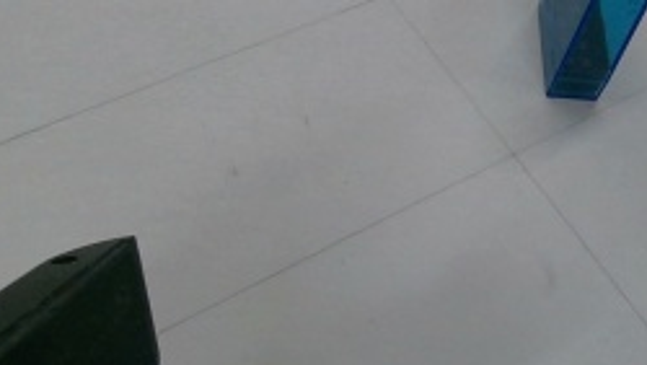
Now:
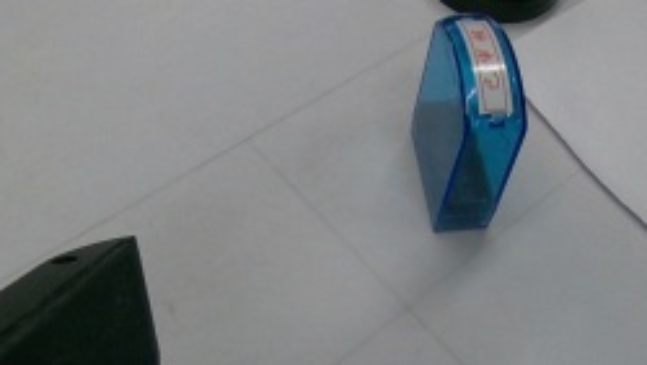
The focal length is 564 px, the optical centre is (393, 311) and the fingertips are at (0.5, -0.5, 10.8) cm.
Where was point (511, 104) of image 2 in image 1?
out of view
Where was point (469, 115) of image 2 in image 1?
out of view
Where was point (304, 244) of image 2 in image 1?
[427, 88]
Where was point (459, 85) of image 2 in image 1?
out of view
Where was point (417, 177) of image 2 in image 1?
[538, 48]
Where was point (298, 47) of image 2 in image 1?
out of view
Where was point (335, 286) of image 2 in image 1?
[451, 126]
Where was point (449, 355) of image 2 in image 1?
[545, 199]
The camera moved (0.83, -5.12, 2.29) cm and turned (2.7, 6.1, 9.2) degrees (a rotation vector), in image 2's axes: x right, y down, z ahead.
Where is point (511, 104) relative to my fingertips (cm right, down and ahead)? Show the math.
In image 1: out of view, so can't triangulate
Depth by eye ≈ 16.3 cm
Right of the camera = (x - centre x) · depth / focal length = (511 - 393) · 16.3 / 564 = 3.4 cm
Down from the camera = (y - centre y) · depth / focal length = (104 - 311) · 16.3 / 564 = -6.0 cm
Offset = (right, down, depth) - fingertips = (3.4, -6.0, 16.3) - (0.5, -0.5, 10.8) = (2.9, -5.5, 5.5) cm
Between the fingers? no
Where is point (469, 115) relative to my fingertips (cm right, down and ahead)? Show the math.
In image 1: out of view, so can't triangulate
Depth by eye ≈ 16.1 cm
Right of the camera = (x - centre x) · depth / focal length = (469 - 393) · 16.1 / 564 = 2.2 cm
Down from the camera = (y - centre y) · depth / focal length = (115 - 311) · 16.1 / 564 = -5.6 cm
Offset = (right, down, depth) - fingertips = (2.2, -5.6, 16.1) - (0.5, -0.5, 10.8) = (1.7, -5.1, 5.3) cm
Between the fingers? no
